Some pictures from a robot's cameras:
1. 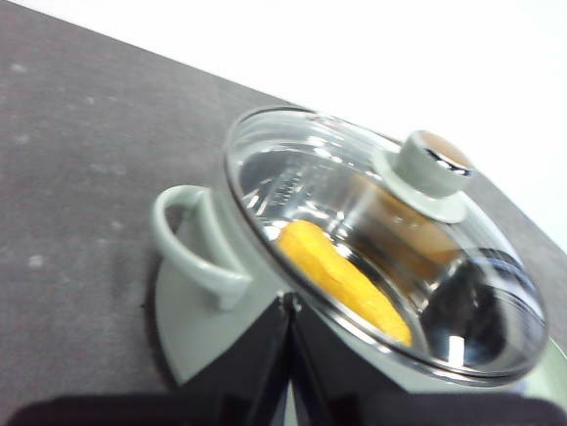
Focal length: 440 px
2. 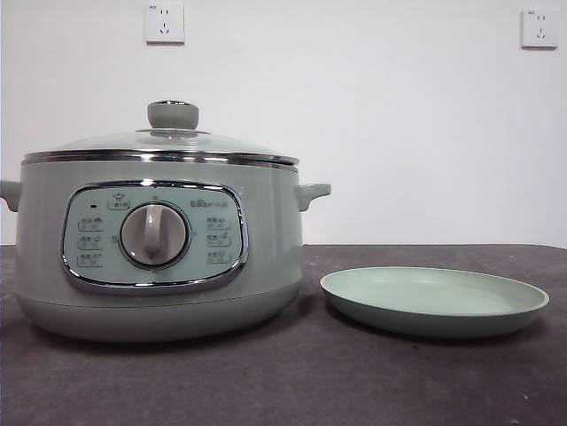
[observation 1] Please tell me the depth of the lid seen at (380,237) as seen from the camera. approx. 39.8 cm
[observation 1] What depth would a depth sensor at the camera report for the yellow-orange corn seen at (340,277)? approx. 32.1 cm
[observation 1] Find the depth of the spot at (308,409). approx. 9.2 cm
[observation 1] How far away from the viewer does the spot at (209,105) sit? approx. 65.7 cm
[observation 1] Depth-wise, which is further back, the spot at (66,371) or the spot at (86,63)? the spot at (86,63)
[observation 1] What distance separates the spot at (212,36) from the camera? approx. 73.4 cm
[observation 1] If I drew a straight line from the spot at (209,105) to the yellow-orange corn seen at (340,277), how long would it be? approx. 42.2 cm
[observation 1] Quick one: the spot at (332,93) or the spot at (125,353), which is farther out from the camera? the spot at (332,93)
